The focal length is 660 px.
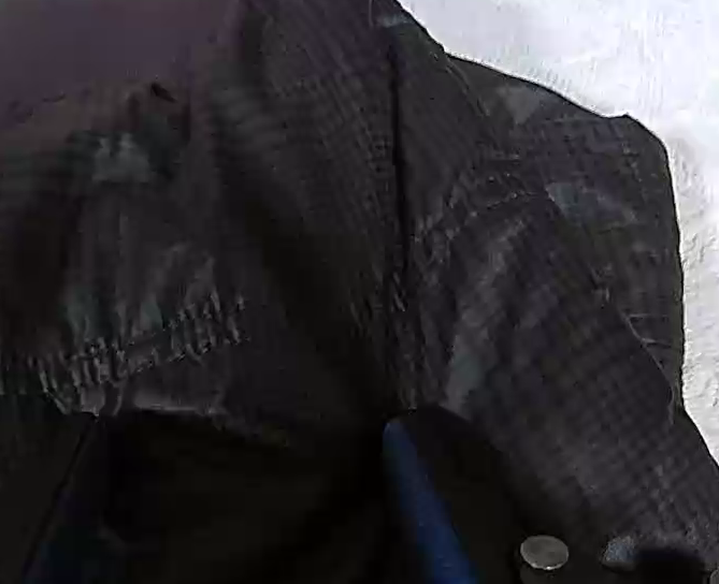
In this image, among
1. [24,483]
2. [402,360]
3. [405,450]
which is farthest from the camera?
[402,360]

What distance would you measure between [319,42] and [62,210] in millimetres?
79

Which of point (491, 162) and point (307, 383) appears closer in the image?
point (307, 383)

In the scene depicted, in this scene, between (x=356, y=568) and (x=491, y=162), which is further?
(x=491, y=162)

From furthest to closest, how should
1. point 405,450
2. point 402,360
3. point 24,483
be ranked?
point 402,360 → point 405,450 → point 24,483

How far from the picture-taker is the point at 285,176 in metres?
0.142

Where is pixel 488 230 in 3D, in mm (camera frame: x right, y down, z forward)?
(27, -12, 135)

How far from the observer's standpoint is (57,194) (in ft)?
0.423

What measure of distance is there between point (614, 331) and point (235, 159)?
0.089 meters

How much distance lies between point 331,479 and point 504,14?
20.4 centimetres

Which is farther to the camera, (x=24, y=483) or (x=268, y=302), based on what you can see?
(x=268, y=302)

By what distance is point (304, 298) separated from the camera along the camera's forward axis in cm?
13.0

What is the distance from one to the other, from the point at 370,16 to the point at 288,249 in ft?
0.247

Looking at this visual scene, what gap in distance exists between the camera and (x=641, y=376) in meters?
0.117

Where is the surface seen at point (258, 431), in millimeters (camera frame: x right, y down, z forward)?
(-18, 26, 119)

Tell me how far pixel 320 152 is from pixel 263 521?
0.080 m

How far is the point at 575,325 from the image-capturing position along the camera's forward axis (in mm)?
123

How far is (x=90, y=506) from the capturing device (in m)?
0.095

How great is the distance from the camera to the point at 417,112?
0.154 meters

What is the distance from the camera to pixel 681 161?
0.657 feet

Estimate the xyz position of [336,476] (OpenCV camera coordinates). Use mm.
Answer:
(-4, 35, 124)

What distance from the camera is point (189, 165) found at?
142 millimetres

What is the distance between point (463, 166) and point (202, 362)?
7.1 centimetres
